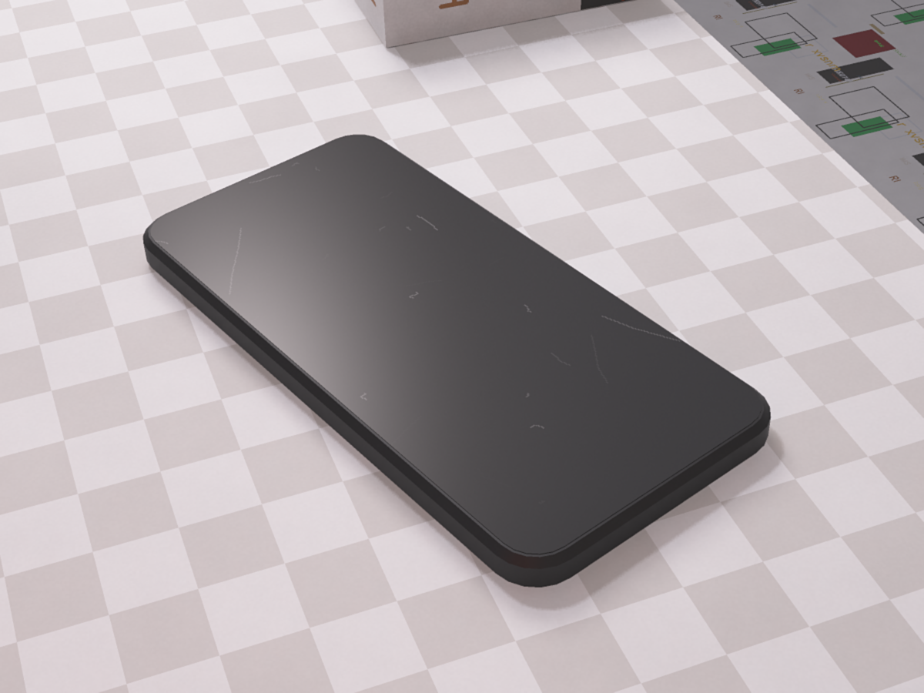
Which sits closer to the camera, the phone at [460, 355] or point [88, 43], in this frame?
A) the phone at [460, 355]
B) point [88, 43]
A
Which sits closer to the camera, point [842, 380] or point [145, 127], in this frame?
A) point [145, 127]
B) point [842, 380]
B
I need the actual distance from the phone at [460, 355] to point [570, 278], not the on-screen one.
A) 0.159 m
B) 0.035 m
C) 0.075 m
B
